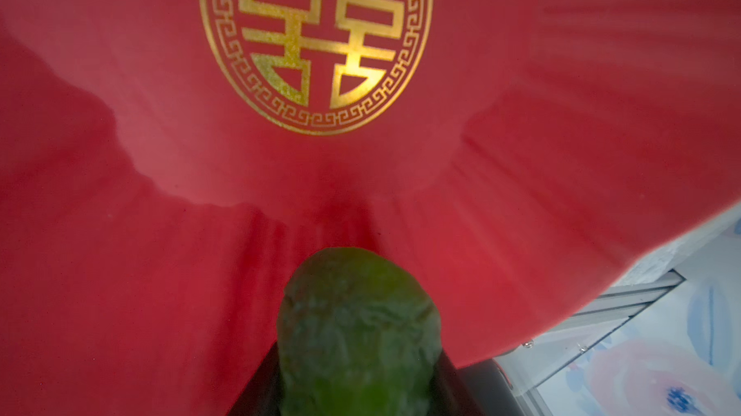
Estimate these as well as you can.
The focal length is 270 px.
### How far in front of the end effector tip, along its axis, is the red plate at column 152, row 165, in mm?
Approximately 18 millimeters.

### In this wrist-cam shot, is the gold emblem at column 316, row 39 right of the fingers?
no

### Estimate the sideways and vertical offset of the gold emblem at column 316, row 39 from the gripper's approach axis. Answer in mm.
It's 12 millimeters left and 91 millimeters up in the gripper's frame.

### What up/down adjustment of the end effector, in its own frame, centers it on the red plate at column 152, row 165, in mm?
The up/down offset of the red plate at column 152, row 165 from the tool axis, in the end effector's frame, is 58 millimeters up.

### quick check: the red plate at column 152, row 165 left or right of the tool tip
Looks like left.

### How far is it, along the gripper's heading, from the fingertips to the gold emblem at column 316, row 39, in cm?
It's 2.3 centimeters.

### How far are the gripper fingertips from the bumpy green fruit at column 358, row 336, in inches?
1.2 inches, roughly.

